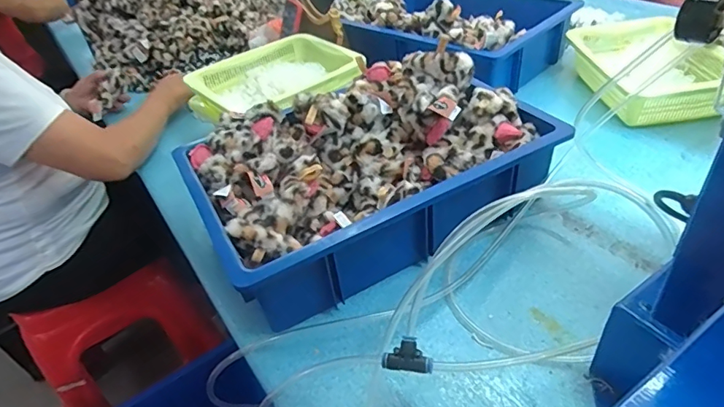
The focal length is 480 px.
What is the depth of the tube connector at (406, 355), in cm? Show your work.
Edges: (381, 359), (432, 360)
True size ≈ 4.7 cm
Apparent size = sqrt((432 - 381)^2 + (360 - 359)^2) = 51 px
Distance = focal length * true size / apparent size = 480 * 4.7 / 51 = 44.2 cm
